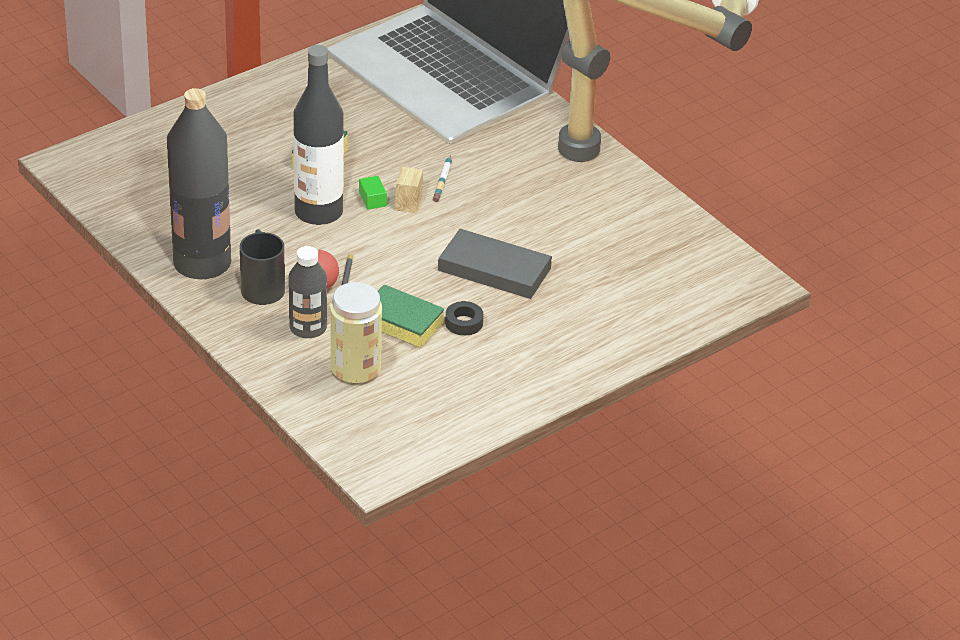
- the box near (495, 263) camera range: 389 cm.
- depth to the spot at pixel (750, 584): 460 cm.
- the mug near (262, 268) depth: 379 cm.
